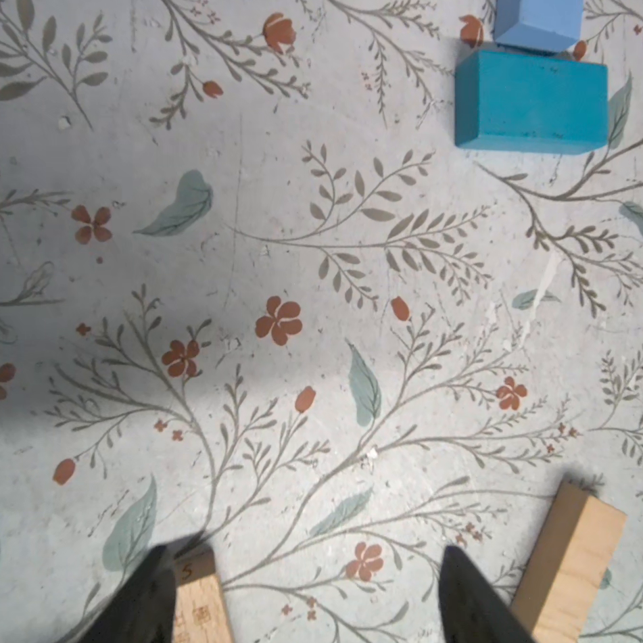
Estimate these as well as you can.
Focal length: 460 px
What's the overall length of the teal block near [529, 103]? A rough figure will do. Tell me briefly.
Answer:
About 6 centimeters.
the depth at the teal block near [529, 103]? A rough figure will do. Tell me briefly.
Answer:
About 17 centimeters from the camera.
